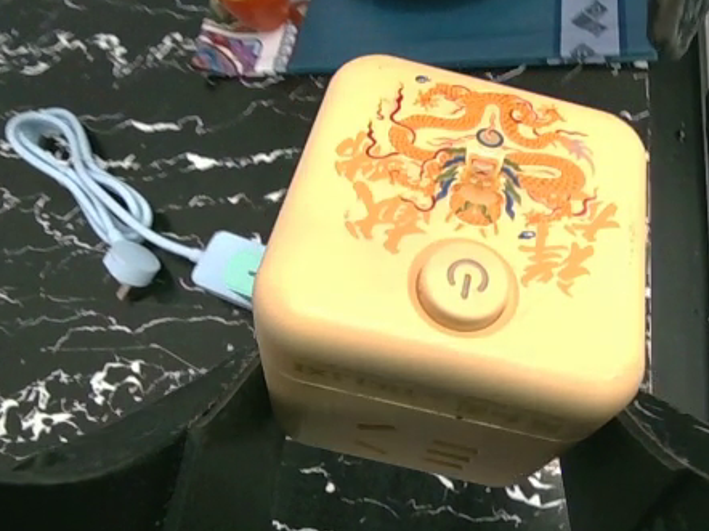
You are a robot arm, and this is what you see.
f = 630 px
- side offset the plug at [132, 263]: Left by 22.2 cm.
- the plug at [132, 263] distance along gripper axis: 21.9 cm.
